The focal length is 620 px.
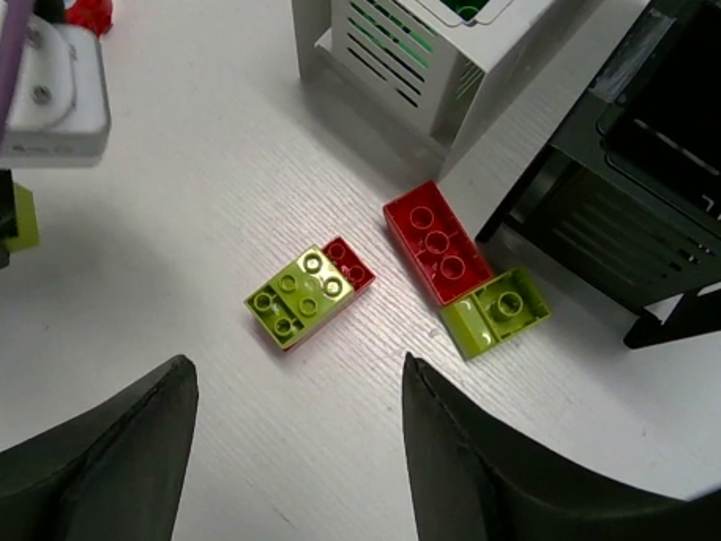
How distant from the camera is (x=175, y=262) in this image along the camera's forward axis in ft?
1.158

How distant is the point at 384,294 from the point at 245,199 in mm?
99

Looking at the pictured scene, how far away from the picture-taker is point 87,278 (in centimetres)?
34.9

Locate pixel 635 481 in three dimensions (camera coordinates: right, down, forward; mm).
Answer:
(148, 114, 334)

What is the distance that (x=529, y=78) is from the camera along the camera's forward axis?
1.222 feet

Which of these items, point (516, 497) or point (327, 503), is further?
point (327, 503)

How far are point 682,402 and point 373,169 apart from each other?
0.217 m

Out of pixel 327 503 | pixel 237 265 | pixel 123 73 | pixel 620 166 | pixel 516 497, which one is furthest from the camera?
pixel 123 73

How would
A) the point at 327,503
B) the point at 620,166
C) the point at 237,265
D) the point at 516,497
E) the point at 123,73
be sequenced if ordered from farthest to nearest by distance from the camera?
the point at 123,73, the point at 237,265, the point at 327,503, the point at 620,166, the point at 516,497

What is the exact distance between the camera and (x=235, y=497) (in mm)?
324

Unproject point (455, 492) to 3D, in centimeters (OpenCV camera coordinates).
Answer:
(1.4, 3.3, 9.1)

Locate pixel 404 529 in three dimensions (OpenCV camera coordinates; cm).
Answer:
(2.3, 13.8, 32.4)

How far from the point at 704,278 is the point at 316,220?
19.8cm

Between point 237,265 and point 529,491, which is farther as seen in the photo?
point 237,265

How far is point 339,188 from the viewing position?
36.7 cm

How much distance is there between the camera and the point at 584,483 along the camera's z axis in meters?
0.077

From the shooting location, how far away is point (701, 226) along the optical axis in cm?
23.1

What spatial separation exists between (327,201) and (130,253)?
0.390 feet

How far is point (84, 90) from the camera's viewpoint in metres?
0.195

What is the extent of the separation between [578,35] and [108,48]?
0.292 meters

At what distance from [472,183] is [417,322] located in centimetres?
8.9

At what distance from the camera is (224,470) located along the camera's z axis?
12.89 inches

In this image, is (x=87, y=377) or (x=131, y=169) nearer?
(x=87, y=377)
